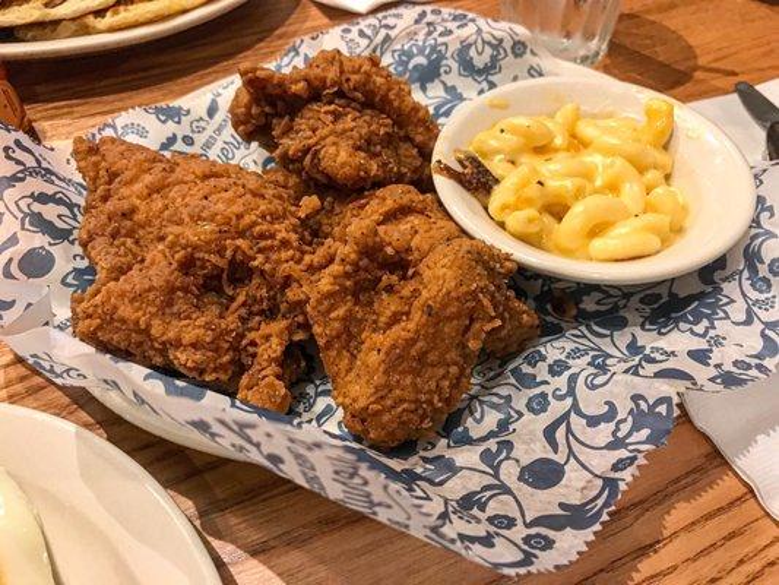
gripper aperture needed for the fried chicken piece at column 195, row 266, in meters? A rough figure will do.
0.10 meters
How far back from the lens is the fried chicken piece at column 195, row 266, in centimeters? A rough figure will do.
42 centimeters
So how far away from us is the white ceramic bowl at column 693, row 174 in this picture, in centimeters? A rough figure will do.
49 centimeters
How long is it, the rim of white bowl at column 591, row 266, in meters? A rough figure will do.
0.12 meters
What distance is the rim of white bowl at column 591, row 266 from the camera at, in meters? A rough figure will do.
0.44 meters
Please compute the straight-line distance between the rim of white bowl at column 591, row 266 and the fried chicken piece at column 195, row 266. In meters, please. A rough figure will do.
0.15 meters
